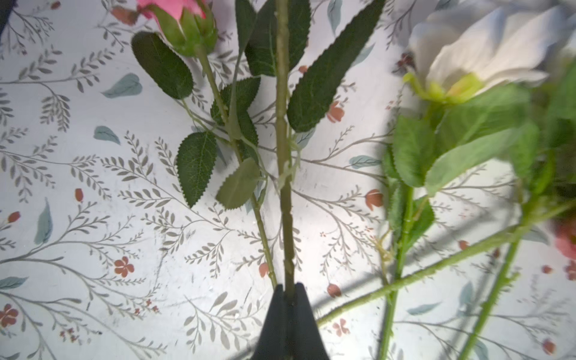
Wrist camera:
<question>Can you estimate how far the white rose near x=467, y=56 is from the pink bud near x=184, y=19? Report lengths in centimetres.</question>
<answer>Roughly 17.7cm in a straight line.</answer>
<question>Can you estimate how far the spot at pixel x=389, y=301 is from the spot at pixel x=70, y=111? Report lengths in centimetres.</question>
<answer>Roughly 29.0cm in a straight line.</answer>
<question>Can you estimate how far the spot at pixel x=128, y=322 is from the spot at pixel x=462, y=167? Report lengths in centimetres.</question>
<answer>Roughly 25.4cm in a straight line.</answer>
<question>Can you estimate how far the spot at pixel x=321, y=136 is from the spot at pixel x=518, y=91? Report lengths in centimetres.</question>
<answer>Roughly 12.4cm in a straight line.</answer>
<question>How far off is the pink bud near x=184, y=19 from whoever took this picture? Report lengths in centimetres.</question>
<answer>The camera is 12.9cm from the pink bud near x=184, y=19.</answer>
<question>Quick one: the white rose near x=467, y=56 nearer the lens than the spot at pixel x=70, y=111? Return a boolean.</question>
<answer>true</answer>
